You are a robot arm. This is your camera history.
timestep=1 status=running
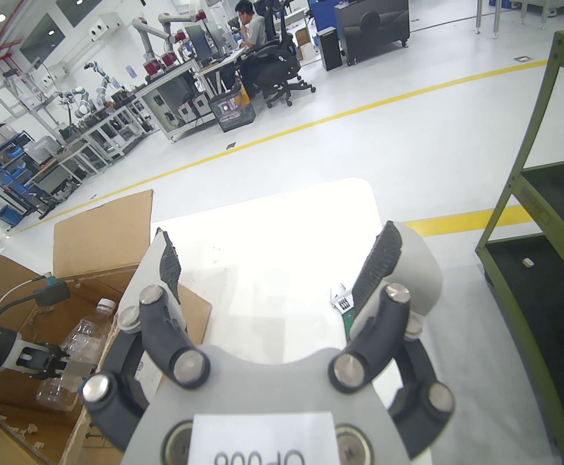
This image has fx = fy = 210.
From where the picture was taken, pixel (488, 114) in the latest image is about 1269 mm away.
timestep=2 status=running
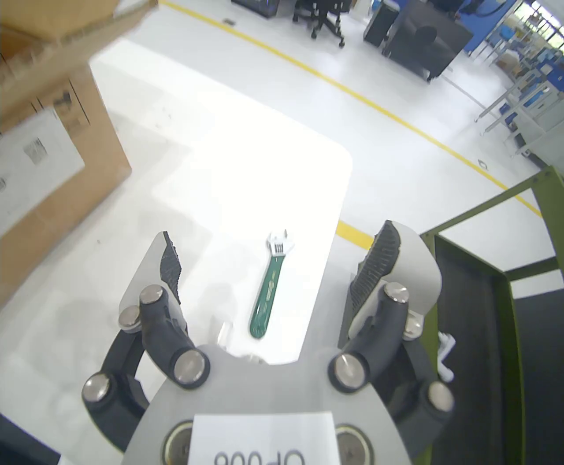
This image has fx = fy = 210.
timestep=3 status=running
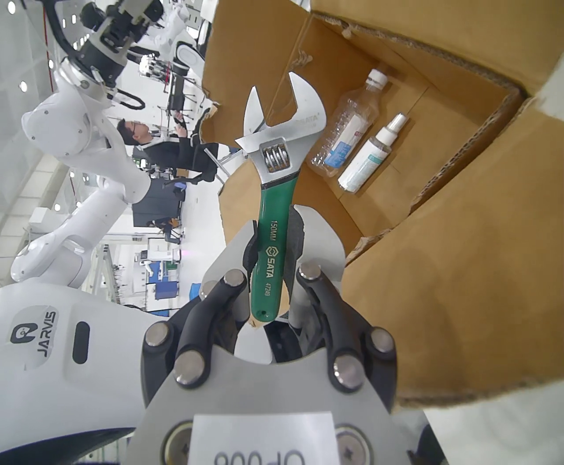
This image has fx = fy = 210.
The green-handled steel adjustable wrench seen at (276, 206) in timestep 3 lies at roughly 116 mm from the camera.
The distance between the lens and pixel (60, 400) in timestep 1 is 288 mm.
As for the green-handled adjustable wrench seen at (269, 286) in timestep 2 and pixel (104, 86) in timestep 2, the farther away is pixel (104, 86) in timestep 2.
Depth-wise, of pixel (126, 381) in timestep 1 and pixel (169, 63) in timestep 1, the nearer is pixel (126, 381) in timestep 1.
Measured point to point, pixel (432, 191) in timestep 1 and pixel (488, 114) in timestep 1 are 827 mm apart.
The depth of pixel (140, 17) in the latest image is 245 mm.
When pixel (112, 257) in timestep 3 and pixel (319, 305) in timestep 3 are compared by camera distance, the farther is pixel (112, 257) in timestep 3.
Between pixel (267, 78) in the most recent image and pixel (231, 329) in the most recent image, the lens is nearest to pixel (231, 329) in the most recent image.
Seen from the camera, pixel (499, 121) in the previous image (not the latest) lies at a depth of 2208 mm.
